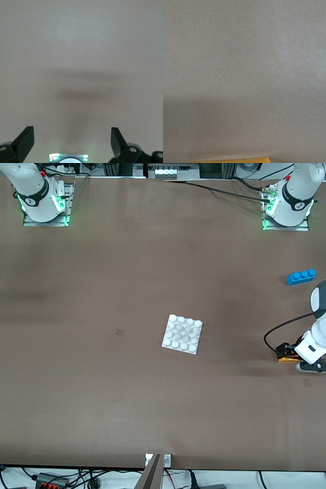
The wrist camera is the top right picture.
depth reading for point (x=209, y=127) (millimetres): 174
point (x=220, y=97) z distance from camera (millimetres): 176
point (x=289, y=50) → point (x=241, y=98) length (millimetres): 50
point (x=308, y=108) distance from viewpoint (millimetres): 180
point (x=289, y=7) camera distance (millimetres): 181
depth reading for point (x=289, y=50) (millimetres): 180
